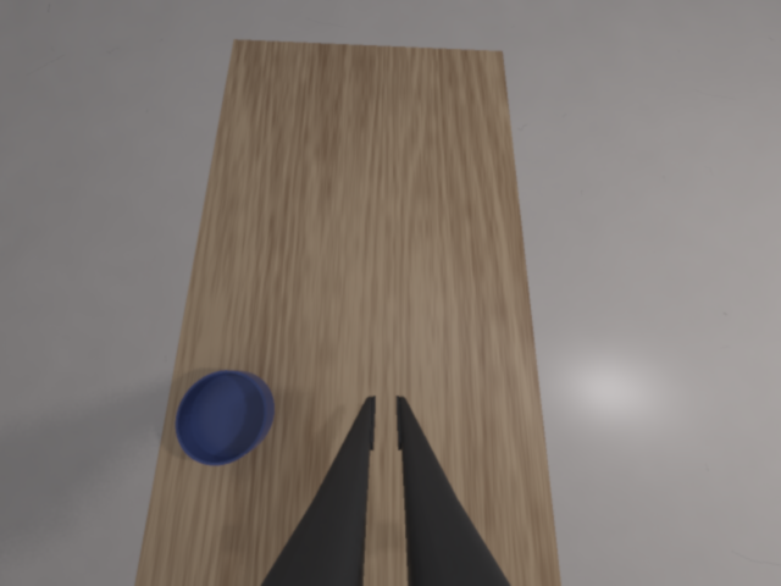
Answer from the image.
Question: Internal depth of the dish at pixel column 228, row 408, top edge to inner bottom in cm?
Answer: 1.1

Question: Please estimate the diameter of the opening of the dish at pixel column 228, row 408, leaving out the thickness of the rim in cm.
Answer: 4.8

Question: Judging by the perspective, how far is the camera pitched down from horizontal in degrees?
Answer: 75

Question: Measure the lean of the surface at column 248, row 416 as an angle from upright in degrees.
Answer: 90

